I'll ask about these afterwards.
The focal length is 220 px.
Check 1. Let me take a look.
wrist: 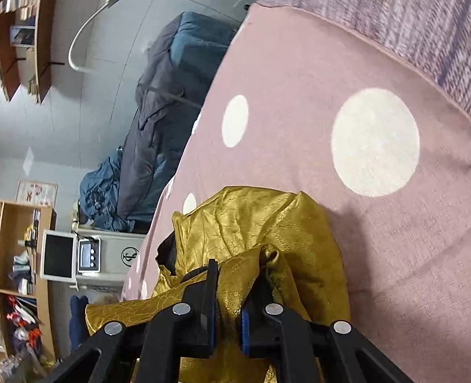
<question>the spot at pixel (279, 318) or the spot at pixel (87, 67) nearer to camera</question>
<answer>The spot at pixel (279, 318)</answer>
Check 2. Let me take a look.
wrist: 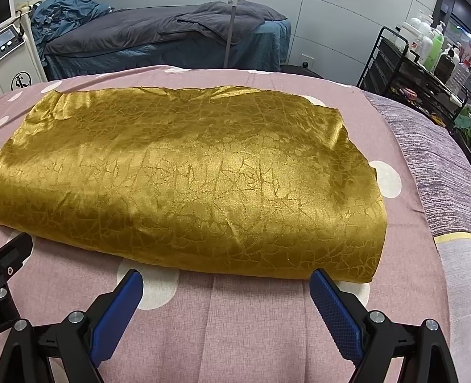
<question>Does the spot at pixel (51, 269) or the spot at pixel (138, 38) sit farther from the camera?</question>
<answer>The spot at pixel (138, 38)</answer>
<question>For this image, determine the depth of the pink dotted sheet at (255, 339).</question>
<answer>17.6 centimeters</answer>
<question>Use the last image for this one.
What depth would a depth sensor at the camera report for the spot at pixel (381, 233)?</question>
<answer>17.8 centimeters</answer>
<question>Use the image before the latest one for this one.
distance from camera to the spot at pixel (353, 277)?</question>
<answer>12.8 centimeters</answer>
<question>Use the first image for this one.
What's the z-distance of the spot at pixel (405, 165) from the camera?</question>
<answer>10.4 centimeters</answer>
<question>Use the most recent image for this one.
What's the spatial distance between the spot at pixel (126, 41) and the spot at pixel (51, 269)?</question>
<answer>108.7 centimeters</answer>
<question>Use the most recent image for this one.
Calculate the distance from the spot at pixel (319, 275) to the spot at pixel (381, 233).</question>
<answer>12.7 centimeters</answer>
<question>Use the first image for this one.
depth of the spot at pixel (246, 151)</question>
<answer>26.1 centimeters</answer>
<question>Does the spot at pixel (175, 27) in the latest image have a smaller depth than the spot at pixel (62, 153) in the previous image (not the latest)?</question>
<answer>Yes</answer>
